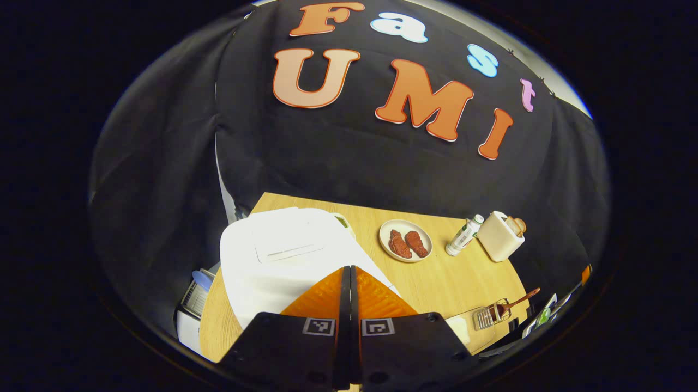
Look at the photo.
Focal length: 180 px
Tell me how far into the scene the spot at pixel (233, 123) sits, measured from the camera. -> 0.517 meters.
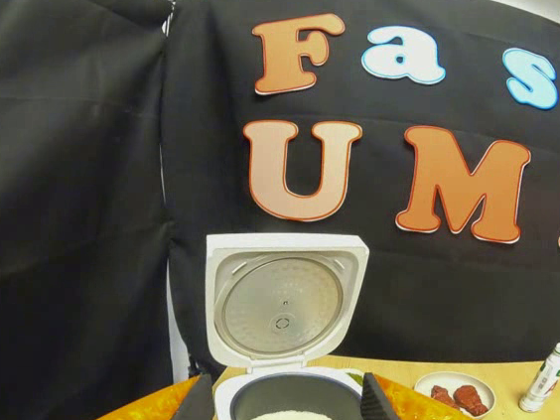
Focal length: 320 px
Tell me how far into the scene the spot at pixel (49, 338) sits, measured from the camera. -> 0.496 meters.
